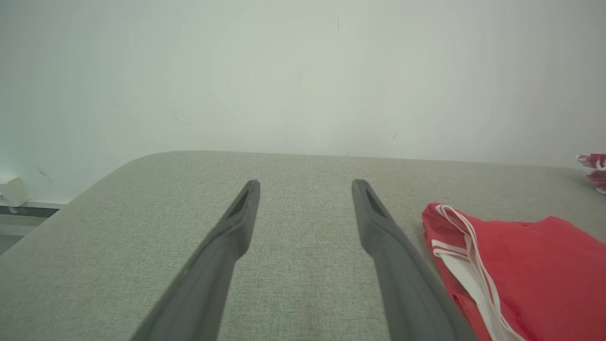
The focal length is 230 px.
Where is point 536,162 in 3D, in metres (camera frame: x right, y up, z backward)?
(0.706, 0.054, -0.669)

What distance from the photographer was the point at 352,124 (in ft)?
2.00

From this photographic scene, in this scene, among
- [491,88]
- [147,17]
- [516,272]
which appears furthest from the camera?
[491,88]

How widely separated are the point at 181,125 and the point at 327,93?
0.39 m

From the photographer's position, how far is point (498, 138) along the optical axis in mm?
632

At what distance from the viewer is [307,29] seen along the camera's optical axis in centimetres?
50.7

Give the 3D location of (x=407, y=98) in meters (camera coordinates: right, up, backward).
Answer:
(0.262, 0.210, -0.580)

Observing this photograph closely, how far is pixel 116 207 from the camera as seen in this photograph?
30.0 cm

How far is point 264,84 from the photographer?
0.56m

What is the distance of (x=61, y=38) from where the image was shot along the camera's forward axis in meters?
0.49

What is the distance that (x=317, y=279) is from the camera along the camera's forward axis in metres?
0.21

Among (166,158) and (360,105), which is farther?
(360,105)

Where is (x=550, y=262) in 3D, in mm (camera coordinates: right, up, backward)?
(234, -78, -205)

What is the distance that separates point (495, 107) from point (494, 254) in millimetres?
552

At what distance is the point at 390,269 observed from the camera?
2.78 inches

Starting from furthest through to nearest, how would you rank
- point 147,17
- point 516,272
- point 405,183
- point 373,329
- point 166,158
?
point 147,17 → point 166,158 → point 405,183 → point 516,272 → point 373,329

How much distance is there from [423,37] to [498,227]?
0.47m

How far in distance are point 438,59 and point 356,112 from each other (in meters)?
0.22

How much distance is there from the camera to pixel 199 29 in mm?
502

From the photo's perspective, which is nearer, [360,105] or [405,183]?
[405,183]

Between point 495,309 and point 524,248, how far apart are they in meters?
0.09

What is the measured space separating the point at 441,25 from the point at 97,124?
892 mm

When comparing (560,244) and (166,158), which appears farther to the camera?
(166,158)
